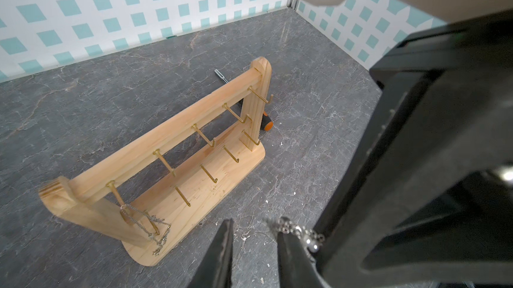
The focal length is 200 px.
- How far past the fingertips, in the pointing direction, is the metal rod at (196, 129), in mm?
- Roughly 111 mm.
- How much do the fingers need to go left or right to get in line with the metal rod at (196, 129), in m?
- 0.059 m left.
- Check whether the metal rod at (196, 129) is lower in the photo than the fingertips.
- No.
